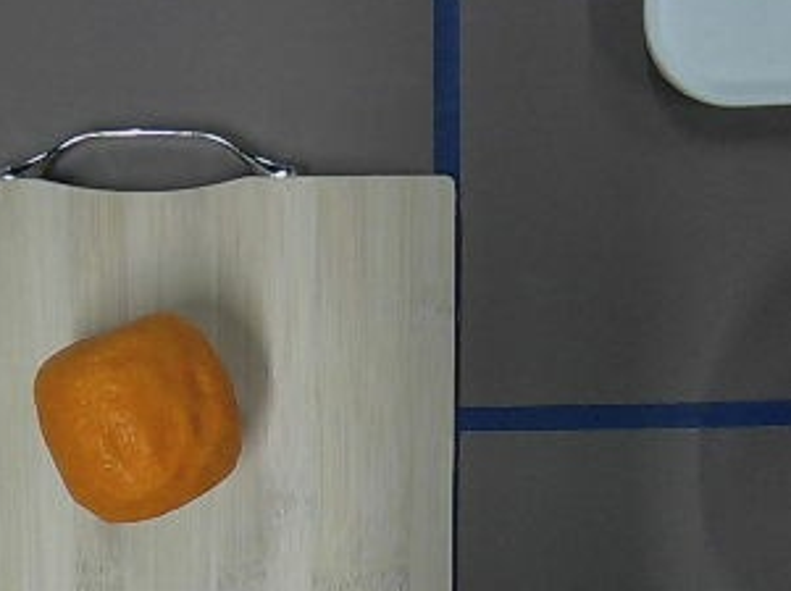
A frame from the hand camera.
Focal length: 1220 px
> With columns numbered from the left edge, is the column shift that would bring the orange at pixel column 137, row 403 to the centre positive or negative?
Positive
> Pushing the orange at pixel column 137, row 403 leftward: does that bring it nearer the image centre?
No
